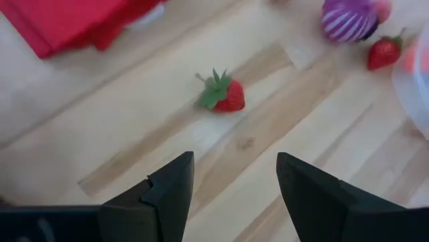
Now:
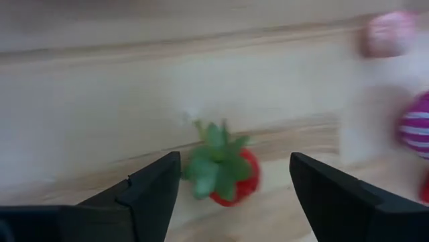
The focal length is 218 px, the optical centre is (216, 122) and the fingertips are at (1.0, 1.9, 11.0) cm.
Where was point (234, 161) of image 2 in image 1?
[224, 88]
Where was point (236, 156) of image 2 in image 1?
[227, 85]
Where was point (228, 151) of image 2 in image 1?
[221, 83]
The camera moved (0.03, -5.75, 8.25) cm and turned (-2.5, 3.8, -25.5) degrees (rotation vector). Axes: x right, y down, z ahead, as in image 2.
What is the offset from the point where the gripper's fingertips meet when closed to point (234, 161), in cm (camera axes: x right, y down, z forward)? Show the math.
Same point in image 1: (224, 88)
Lens distortion: small
Without the rotation = (224, 88) rotated by (2.5, -3.8, 25.5) degrees = (226, 82)
Shift in y = 82 − 161 = -79 px
Pixels from centre = 82 − 122 = -40 px
Depth = (focal length × move down − pixels from centre × move ahead) / shift = (218 × (-5.75) − (-40) × 8.25) / (-79) = (-1253.5 − (-330)) / (-79) = -923.5 / (-79) = 11.7 cm
Right of the camera = (x − centre x) × depth / focal length = (234 − 216) × 11.7 / 218 = 1.0 cm
Down from the camera = (y − centre y) × depth / focal length = (161 − 122) × 11.7 / 218 = 2.1 cm
From the fingertips = (right, down, depth) − fingertips = (1.0, 2.1, 11.7) − (1.0, 1.9, 11.0) = (0.0, 0.2, 0.7) cm
Between the fingers? maybe
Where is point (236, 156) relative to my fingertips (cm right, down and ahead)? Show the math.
Same point in image 1: (227, 85)
Lens distortion: small
Without the rotation = (227, 85) rotated by (2.5, -3.8, 25.5) degrees = (230, 81)
Shift in y = 81 − 156 = -75 px
Pixels from centre = 81 − 122 = -41 px
Depth = (focal length × move down − pixels from centre × move ahead) / shift = (218 × (-5.75) − (-41) × 8.25) / (-75) = (-1253.5 − (-338.25)) / (-75) = -915.25 / (-75) = 12.2 cm
Right of the camera = (x − centre x) × depth / focal length = (236 − 216) × 12.2 / 218 = 1.1 cm
Down from the camera = (y − centre y) × depth / focal length = (156 − 122) × 12.2 / 218 = 1.9 cm
From the fingertips = (right, down, depth) − fingertips = (1.1, 1.9, 12.2) − (1.0, 1.9, 11.0) = (0.1, 0.0, 1.2) cm
Between the fingers? maybe
